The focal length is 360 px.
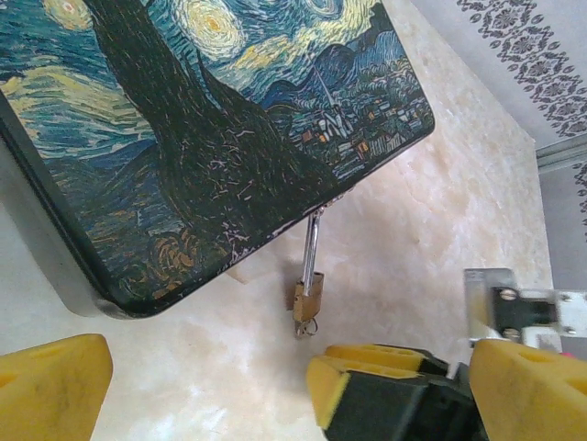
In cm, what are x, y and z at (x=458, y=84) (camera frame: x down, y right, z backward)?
(-20.1, 24.8, -52.1)

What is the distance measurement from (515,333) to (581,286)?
0.604 metres

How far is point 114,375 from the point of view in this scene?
174 mm

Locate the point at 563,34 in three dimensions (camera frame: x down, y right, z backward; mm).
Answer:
(-270, 395, -511)

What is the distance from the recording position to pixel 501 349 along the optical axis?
0.272ft

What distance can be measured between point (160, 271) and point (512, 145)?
0.670 m

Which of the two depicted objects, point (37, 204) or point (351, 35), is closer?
point (37, 204)

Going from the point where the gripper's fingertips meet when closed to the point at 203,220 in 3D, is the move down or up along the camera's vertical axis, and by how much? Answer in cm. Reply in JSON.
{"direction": "up", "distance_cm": 3.5}

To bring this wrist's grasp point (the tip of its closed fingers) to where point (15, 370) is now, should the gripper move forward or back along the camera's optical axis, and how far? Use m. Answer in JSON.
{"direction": "back", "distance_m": 0.022}

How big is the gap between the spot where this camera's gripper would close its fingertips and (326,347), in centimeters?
17.6

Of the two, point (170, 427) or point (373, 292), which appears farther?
point (373, 292)

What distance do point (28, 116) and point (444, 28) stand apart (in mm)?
579

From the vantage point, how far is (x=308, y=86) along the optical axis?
17.8cm

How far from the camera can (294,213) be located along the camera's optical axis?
0.154 m

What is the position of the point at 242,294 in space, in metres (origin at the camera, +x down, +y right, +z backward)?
(0.044, -0.028, -0.227)

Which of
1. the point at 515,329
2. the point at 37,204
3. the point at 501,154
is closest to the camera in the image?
the point at 37,204

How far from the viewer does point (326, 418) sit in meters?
0.185

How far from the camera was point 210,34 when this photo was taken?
147mm

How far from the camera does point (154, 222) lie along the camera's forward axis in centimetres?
11.6

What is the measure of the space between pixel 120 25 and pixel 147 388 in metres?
0.163

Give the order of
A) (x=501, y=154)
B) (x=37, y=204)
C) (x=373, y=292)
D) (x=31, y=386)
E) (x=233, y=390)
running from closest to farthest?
(x=31, y=386) < (x=37, y=204) < (x=233, y=390) < (x=373, y=292) < (x=501, y=154)

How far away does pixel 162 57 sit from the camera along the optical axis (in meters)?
0.131

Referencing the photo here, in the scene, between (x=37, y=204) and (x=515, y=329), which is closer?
(x=37, y=204)

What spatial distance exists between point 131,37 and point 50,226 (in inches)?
2.83

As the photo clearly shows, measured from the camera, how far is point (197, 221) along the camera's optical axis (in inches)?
4.96

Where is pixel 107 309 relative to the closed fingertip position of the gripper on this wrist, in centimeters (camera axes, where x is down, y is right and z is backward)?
(-0.9, -5.5, -1.3)

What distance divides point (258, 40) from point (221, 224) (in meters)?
0.090
